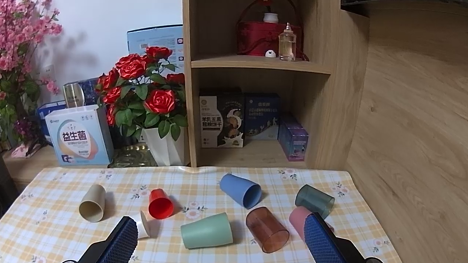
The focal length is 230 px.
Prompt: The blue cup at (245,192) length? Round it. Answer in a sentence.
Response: Measured end to end, the blue cup at (245,192) is approximately 5 in.

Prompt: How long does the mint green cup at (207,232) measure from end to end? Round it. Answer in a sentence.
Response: Physically, the mint green cup at (207,232) is about 4 in in length.

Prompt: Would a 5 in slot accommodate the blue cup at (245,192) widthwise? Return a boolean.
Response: true

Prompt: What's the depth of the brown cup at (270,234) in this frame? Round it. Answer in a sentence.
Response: The distance from the camera to the brown cup at (270,234) is 17 in.

